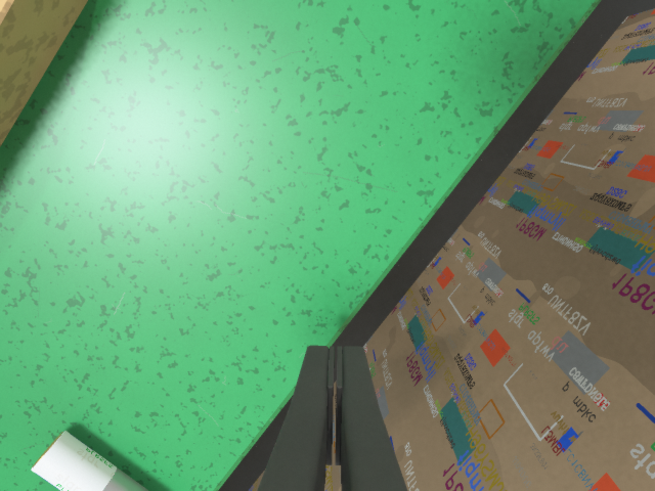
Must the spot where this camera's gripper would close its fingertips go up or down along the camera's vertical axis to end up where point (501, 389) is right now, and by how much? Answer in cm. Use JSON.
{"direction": "down", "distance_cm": 12.1}

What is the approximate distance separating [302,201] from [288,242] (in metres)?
0.01

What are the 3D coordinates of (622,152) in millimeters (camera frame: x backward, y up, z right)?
(-643, 115, 367)

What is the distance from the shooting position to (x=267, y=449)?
1102 millimetres

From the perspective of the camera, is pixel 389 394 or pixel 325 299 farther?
pixel 389 394

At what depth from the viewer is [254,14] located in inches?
5.54

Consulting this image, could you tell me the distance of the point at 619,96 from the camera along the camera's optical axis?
737 millimetres

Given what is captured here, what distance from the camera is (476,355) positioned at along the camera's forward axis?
0.66m

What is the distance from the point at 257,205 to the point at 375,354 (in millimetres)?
841

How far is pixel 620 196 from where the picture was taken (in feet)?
1.94

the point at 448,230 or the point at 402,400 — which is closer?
the point at 402,400

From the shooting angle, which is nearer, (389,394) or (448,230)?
(389,394)

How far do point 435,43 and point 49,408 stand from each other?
166mm

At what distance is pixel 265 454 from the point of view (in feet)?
3.62

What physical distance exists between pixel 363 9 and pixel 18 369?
0.15m

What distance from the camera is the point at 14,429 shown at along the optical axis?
6.83 inches

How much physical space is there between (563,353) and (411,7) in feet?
1.53

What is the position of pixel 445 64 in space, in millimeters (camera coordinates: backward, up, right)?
(-144, 50, 33)

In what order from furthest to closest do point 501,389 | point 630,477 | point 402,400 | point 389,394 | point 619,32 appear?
point 619,32 → point 389,394 → point 402,400 → point 501,389 → point 630,477

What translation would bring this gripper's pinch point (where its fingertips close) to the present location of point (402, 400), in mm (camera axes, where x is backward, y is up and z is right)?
(-613, -189, 108)

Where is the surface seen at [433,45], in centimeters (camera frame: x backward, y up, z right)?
(-14.3, 5.5, 2.9)

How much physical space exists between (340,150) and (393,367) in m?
0.75

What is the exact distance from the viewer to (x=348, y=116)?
5.81 inches

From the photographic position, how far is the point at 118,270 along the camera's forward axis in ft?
0.52

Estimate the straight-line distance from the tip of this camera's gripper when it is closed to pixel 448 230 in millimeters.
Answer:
869

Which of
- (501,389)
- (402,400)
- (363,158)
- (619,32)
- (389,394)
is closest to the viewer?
(363,158)
